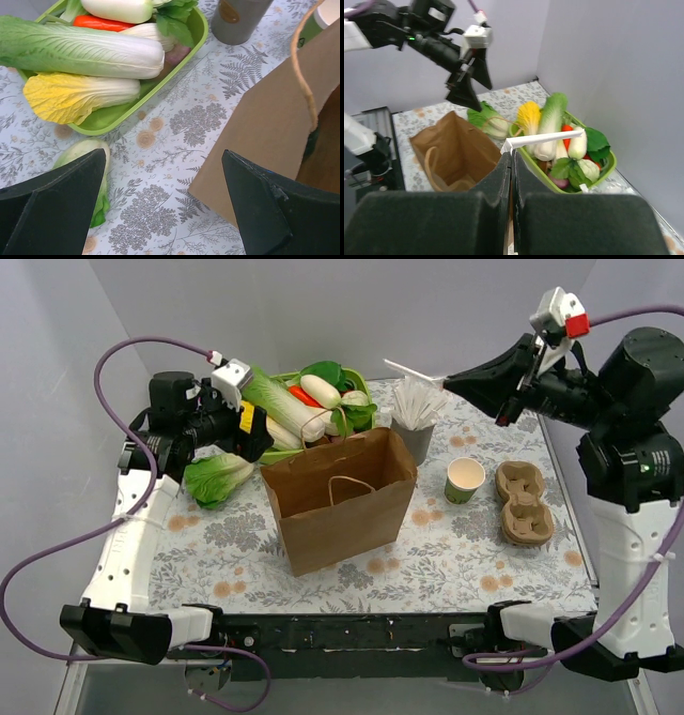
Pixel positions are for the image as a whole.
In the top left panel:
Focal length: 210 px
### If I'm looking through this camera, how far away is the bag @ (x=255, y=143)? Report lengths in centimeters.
About 25.4 cm

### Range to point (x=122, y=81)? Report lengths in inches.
About 15.5 in

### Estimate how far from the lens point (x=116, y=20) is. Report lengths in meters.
About 0.398 m

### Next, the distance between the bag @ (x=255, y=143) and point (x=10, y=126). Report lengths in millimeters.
About 498 mm

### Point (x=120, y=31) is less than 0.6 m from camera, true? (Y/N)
Y

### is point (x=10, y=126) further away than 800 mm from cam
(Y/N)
N

